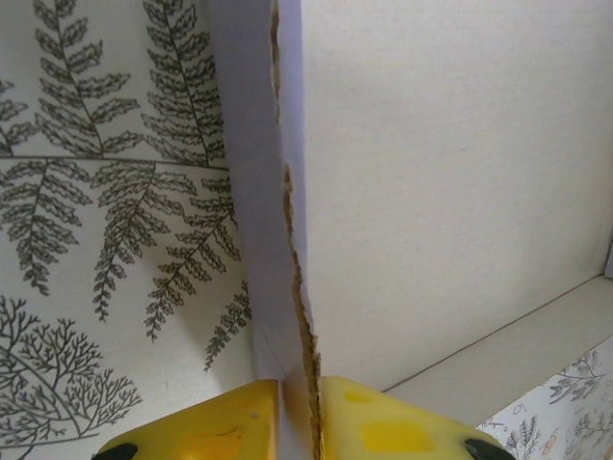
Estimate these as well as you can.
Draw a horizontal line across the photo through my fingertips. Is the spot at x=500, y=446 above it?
no

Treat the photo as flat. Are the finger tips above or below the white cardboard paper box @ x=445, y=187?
below

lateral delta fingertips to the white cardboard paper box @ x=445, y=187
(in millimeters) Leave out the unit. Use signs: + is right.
47

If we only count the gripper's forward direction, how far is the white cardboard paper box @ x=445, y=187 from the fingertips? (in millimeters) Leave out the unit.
56

